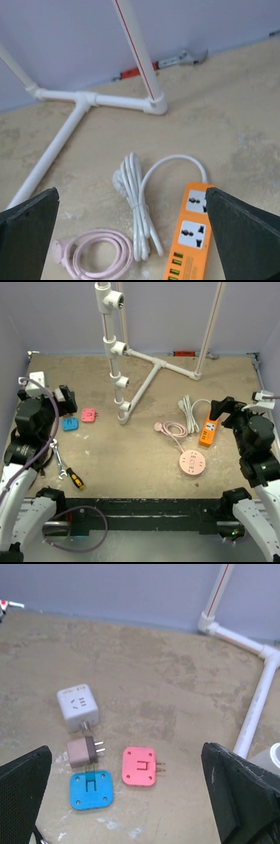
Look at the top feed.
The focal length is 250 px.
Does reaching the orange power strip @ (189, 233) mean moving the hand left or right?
right
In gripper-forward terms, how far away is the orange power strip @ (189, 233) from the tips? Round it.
7 cm
